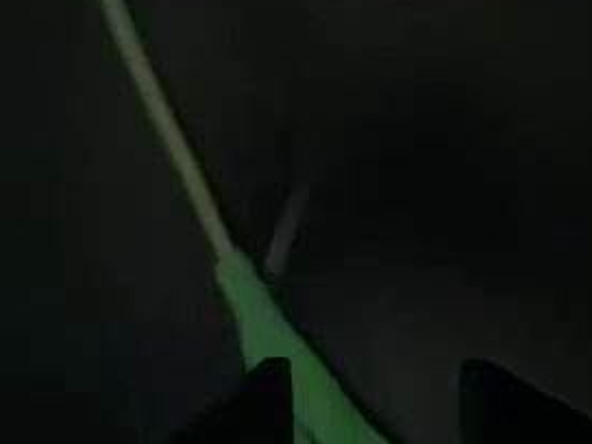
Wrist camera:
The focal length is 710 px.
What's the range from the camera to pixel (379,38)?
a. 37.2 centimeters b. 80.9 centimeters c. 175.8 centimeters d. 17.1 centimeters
d
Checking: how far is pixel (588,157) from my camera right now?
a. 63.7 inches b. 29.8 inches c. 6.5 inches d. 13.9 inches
c
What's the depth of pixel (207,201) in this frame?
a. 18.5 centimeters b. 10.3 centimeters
a
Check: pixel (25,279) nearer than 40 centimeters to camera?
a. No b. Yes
b
